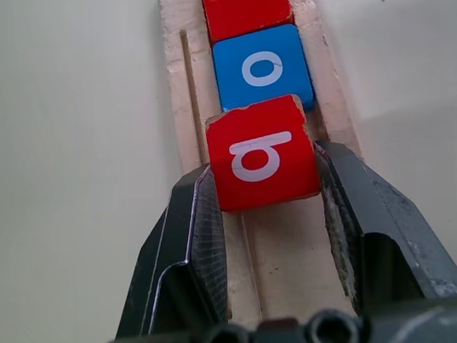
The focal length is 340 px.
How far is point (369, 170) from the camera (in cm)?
7.4
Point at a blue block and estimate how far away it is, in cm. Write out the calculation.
Location: (259, 65)
Edges: (218, 83), (305, 65)
Size in the image = √((305 - 218)² + (83 - 65)²) = 89 px
Real size ≈ 3.0 cm
Distance = focal length · real size / size in the image = 340 · 3.0 / 89 = 11.5 cm
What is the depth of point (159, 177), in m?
0.120
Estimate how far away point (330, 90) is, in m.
0.111
